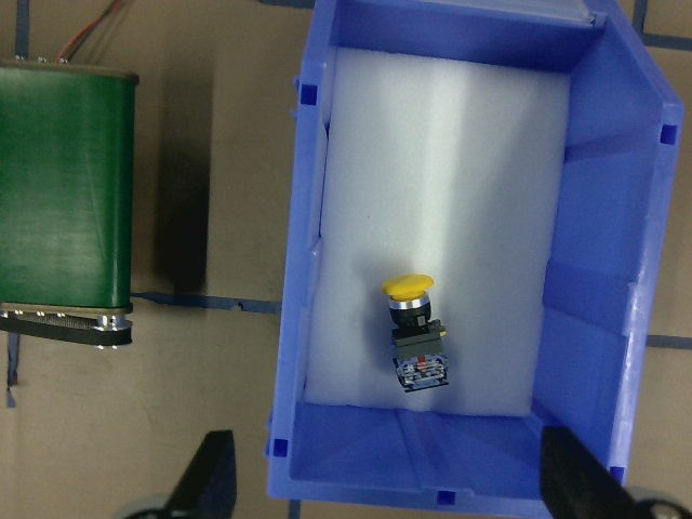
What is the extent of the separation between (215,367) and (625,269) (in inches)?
12.09

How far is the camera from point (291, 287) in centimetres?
26.8

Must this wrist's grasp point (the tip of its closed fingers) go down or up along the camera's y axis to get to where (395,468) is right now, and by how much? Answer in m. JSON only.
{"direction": "down", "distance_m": 0.069}

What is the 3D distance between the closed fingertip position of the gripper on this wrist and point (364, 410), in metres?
0.228

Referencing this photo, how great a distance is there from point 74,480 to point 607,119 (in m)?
0.492

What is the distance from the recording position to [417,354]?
0.350m

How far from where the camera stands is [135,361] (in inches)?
16.22

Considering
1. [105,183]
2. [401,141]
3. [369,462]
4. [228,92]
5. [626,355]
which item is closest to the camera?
[626,355]

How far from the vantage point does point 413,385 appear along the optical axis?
355mm

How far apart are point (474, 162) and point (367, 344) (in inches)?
6.18

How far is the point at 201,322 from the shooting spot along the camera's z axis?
410 millimetres

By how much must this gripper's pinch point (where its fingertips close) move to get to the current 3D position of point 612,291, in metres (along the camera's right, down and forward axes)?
(0.143, -0.039, 0.135)

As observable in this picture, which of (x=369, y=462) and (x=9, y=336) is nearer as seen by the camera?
(x=369, y=462)

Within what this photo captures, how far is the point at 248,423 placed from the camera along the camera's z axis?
419mm

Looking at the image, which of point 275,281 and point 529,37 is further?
point 275,281

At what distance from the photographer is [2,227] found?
0.331 metres

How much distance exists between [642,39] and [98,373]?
0.513 meters

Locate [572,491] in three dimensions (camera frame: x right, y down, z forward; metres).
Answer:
(0.056, 0.058, 0.125)

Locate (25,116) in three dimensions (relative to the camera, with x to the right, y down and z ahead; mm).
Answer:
(-210, -93, 325)

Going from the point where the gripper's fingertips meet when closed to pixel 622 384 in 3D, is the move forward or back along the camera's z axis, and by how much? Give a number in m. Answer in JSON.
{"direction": "forward", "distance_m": 0.119}

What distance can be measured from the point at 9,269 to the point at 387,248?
0.259 m

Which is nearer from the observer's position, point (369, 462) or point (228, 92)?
point (369, 462)

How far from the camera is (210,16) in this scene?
15.20 inches

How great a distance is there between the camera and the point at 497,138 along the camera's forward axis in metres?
0.369

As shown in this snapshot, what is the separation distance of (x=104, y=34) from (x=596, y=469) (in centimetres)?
42.7

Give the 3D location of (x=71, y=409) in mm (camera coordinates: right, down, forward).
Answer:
(-229, 124, 415)

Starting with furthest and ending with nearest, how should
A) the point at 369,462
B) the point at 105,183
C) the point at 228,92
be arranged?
the point at 228,92
the point at 105,183
the point at 369,462
